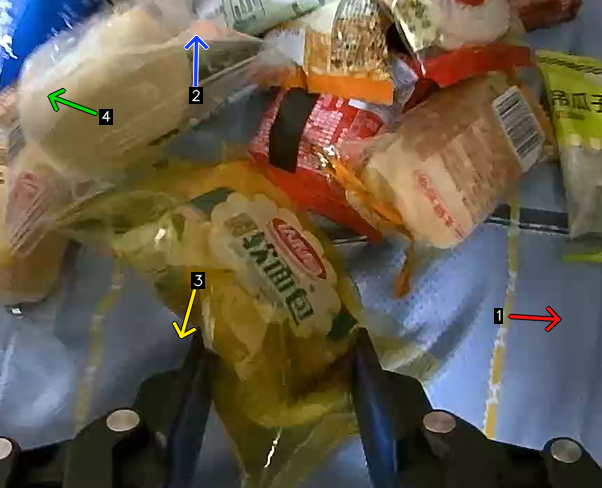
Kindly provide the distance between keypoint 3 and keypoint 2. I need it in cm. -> 10.5 cm
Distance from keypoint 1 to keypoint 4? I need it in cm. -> 19.3 cm
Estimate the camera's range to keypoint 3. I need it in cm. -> 15.0 cm
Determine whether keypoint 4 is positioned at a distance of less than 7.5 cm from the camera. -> nope
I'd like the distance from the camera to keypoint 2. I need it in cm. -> 13.0 cm
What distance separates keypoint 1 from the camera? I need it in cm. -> 13.5 cm
